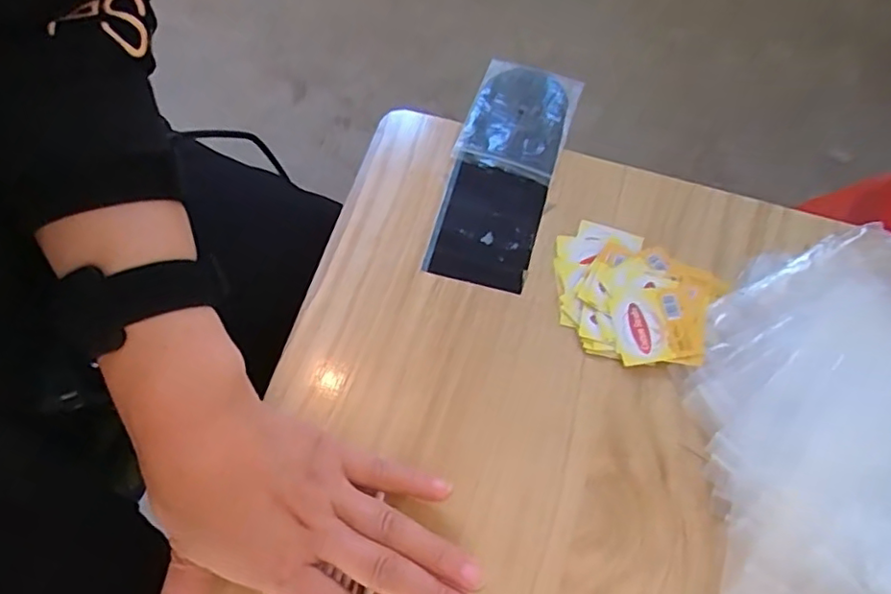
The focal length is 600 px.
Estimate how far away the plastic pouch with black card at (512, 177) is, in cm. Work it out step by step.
Edge pixels: (533, 67), (469, 282)
Actual span ≈ 14.4 cm
Span in the image = √((533 - 469)² + (282 - 67)²) = 224 px
Depth = focal length · actual span / span in the image = 600 · 14.4 / 224 = 38.6 cm
